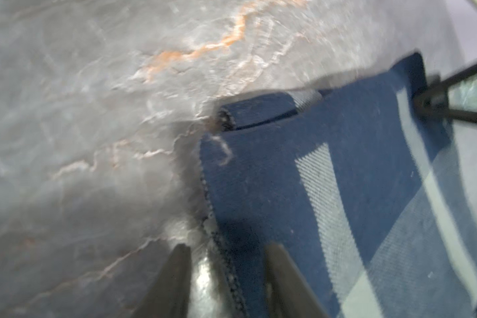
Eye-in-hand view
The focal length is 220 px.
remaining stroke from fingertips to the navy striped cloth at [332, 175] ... 2 in
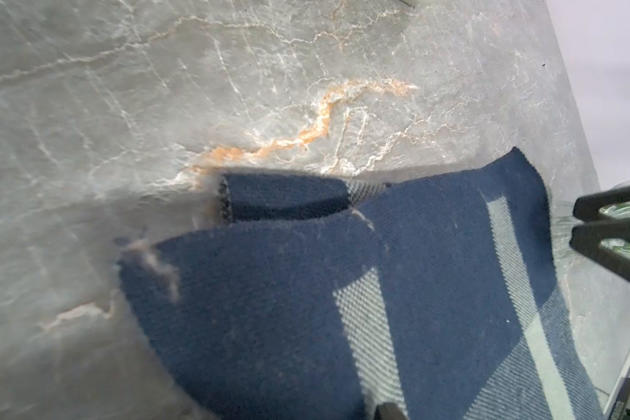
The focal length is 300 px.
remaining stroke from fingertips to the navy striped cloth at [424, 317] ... 2 in
